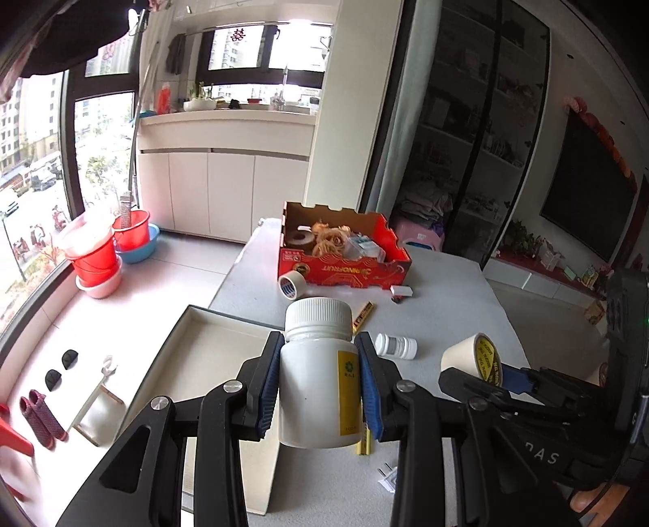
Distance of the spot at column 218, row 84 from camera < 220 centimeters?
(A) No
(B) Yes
(B) Yes
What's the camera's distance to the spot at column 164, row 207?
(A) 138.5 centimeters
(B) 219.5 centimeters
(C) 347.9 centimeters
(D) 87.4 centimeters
(A) 138.5 centimeters
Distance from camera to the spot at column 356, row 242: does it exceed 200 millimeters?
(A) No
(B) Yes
(B) Yes
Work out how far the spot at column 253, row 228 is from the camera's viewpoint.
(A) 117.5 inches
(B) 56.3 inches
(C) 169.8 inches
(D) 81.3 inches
(B) 56.3 inches
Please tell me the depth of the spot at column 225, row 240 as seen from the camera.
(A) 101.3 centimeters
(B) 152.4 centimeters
(B) 152.4 centimeters
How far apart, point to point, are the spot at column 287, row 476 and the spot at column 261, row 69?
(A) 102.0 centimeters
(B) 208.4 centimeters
(B) 208.4 centimeters
